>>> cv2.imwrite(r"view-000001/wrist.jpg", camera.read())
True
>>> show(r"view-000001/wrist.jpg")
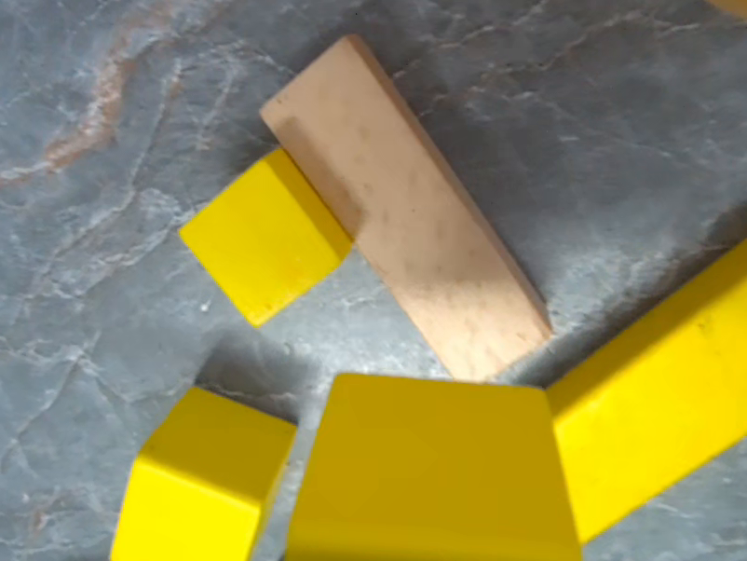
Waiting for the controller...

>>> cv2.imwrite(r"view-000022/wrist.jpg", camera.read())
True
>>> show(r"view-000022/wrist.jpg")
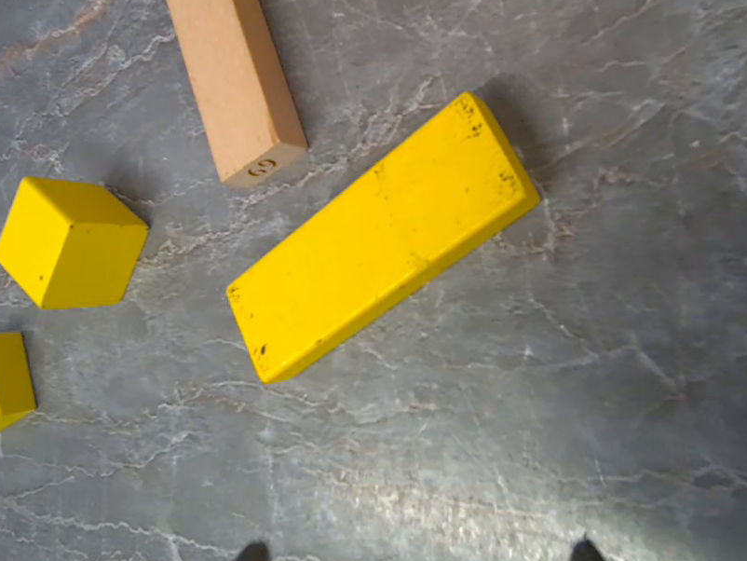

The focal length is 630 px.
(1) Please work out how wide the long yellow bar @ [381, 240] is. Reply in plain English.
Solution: For the long yellow bar @ [381, 240], the width is 3.1 centimetres.
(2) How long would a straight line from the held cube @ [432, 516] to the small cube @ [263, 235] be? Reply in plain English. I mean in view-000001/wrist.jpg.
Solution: The Euclidean distance from the held cube @ [432, 516] to the small cube @ [263, 235] measures 7.2 centimetres.
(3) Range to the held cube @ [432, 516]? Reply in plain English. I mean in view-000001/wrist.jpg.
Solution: The picture puts the held cube @ [432, 516] at a depth of 6.9 centimetres.
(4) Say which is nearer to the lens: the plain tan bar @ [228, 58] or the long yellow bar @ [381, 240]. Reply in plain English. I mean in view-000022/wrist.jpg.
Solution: Between the plain tan bar @ [228, 58] and the long yellow bar @ [381, 240], the one more in the foreground is the long yellow bar.
